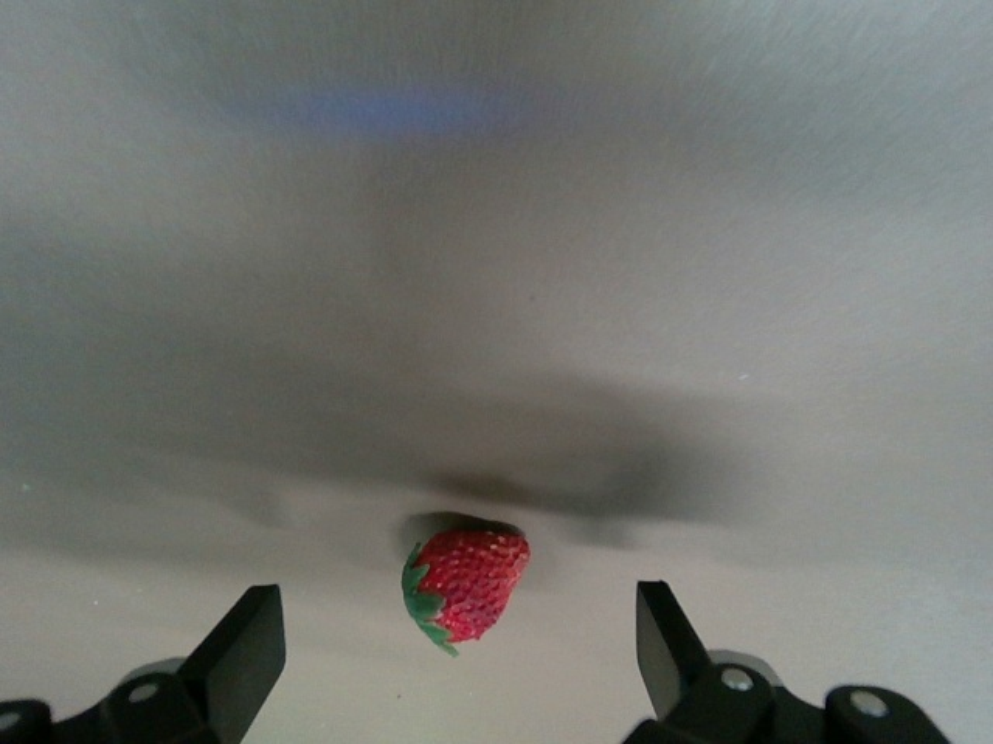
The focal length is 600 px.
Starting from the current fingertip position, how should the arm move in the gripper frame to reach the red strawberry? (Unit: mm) Left: 0 mm, then up: 4 mm, then back: 0 mm
